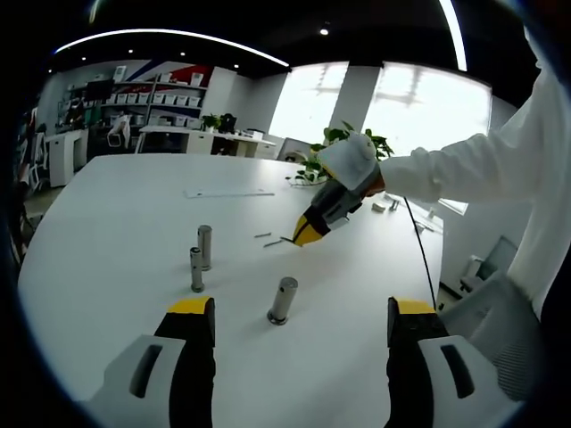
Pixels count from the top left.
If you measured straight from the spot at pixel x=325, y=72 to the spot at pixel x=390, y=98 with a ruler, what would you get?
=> Approx. 1.61 m
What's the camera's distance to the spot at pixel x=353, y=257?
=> Approx. 0.40 m
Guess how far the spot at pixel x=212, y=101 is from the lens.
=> Approx. 4.13 m
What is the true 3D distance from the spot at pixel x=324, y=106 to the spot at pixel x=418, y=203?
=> Approx. 2.36 m
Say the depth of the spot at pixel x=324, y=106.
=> Approx. 3.03 m
